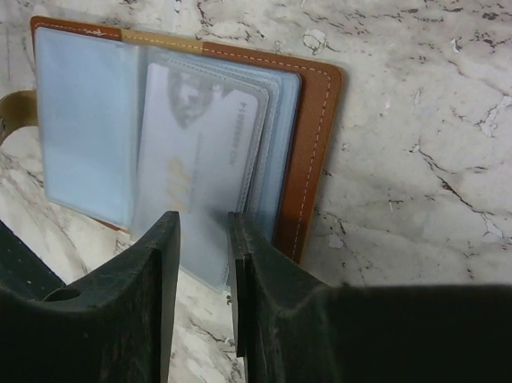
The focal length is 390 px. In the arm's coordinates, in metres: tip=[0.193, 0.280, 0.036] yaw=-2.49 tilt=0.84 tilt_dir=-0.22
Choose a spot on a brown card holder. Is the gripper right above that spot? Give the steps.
Brown card holder: at (12, 114)
Spot straight below the gripper: (223, 209)
Error right in the image ≈ -0.124 m
Error up in the image ≈ 0.033 m
Image right, in the arm's axes = (cos(yaw), sin(yaw)) = (cos(-2.49), sin(-2.49)) = (-0.795, -0.606)
Image up, in the arm's axes = (-sin(yaw), cos(yaw)) = (0.606, -0.795)
Move = error right × image right + error up × image up = -0.124 × (-0.795, -0.606) + 0.033 × (0.606, -0.795) = (0.119, 0.049) m
Goal = tip + move = (0.193, 0.280) + (0.119, 0.049) = (0.312, 0.329) m
Length of the move = √(0.119² + 0.049²) = 0.129 m
Lined up (within 0.02 m)? 0.129 ≥ 0.02, so no
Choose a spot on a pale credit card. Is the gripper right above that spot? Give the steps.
Pale credit card: at (199, 112)
Spot straight below the gripper: (223, 209)
Error right in the image ≈ -0.012 m
Error up in the image ≈ 0.039 m
Image right, in the arm's axes = (cos(yaw), sin(yaw)) = (cos(-2.49), sin(-2.49)) = (-0.795, -0.606)
Image up, in the arm's axes = (-sin(yaw), cos(yaw)) = (0.606, -0.795)
Move = error right × image right + error up × image up = -0.012 × (-0.795, -0.606) + 0.039 × (0.606, -0.795) = (0.033, -0.024) m
Goal = tip + move = (0.193, 0.280) + (0.033, -0.024) = (0.226, 0.256) m
Length of the move = √(0.033² + (-0.024)²) = 0.041 m
Lined up (within 0.02 m)? 0.041 ≥ 0.02, so no
